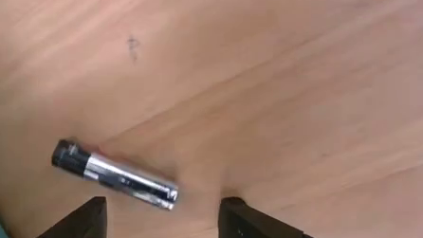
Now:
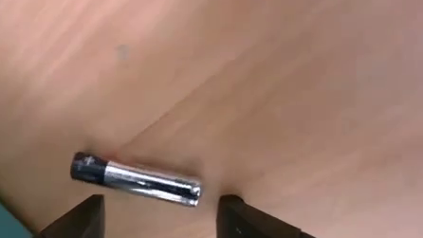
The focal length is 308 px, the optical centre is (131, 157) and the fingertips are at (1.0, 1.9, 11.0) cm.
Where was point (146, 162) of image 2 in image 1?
[130, 159]
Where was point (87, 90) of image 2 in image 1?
[87, 76]
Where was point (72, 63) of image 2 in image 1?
[78, 45]
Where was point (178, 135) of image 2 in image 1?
[167, 136]
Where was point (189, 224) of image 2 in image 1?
[160, 227]
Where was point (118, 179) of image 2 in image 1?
[98, 172]
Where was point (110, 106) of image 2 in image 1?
[107, 96]
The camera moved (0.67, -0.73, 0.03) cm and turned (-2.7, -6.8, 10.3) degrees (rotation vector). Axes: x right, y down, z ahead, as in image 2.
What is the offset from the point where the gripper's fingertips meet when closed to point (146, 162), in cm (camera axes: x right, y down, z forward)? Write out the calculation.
Same point in image 1: (130, 159)
Lens distortion: small
Corrected for the turn = (130, 159) rotated by (2.7, 6.8, -10.3) degrees = (166, 141)
Shift in y = 141 - 162 = -21 px
Pixels from centre = 141 - 157 = -16 px
Depth = (focal length · move down - pixels from centre · move ahead) / shift = (308 · (-0.73) - (-16) · 0.03) / (-21) = (-224.84 - (-0.48)) / (-21) = -224.36 / (-21) = 10.7 cm
Right of the camera = (x - centre x) · depth / focal length = (146 - 131) · 10.7 / 308 = 0.5 cm
Down from the camera = (y - centre y) · depth / focal length = (162 - 157) · 10.7 / 308 = 0.2 cm
Offset = (right, down, depth) - fingertips = (0.5, 0.2, 10.7) - (1.0, 1.9, 11.0) = (-0.5, -1.7, -0.3) cm
Would closing now pinch that exact spot? maybe
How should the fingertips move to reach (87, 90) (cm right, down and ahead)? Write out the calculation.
Same point in image 1: (87, 76)
Lens distortion: small
Corrected for the turn = (87, 76) rotated by (2.7, 6.8, -10.3) degrees = (108, 67)
Shift in y = 67 - 90 = -23 px
Pixels from centre = 67 - 157 = -90 px
Depth = (focal length · move down - pixels from centre · move ahead) / shift = (308 · (-0.73) - (-90) · 0.03) / (-23) = (-224.84 - (-2.7)) / (-23) = -222.14 / (-23) = 9.7 cm
Right of the camera = (x - centre x) · depth / focal length = (87 - 131) · 9.7 / 308 = -1.4 cm
Down from the camera = (y - centre y) · depth / focal length = (90 - 157) · 9.7 / 308 = -2.1 cm
Offset = (right, down, depth) - fingertips = (-1.4, -2.1, 9.7) - (1.0, 1.9, 11.0) = (-2.4, -4.0, -1.3) cm
Would closing now pinch that exact spot? no
